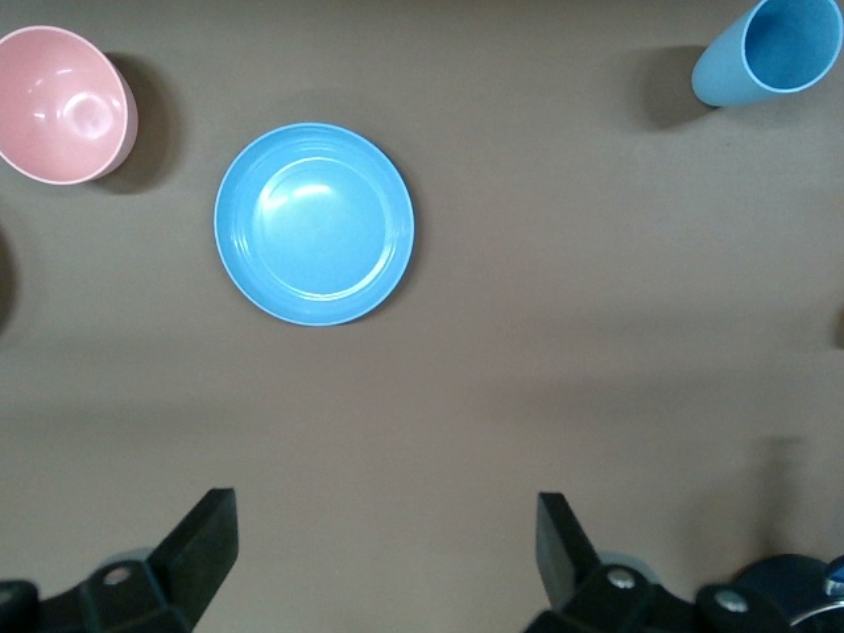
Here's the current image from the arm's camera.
- Up-down offset from the TCP line to the blue plate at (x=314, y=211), per the wrist camera? Give it in m. Digits only. Count down as positive.
= -0.127
- Tell me the sideways distance I'd have to cover to line up with the blue plate. Give it in m. Digits only. Count right as positive.
= -0.099
- Moving forward 0.7 m along where it's aimed, does the hand stay short of the blue plate? (yes/no)
= No.
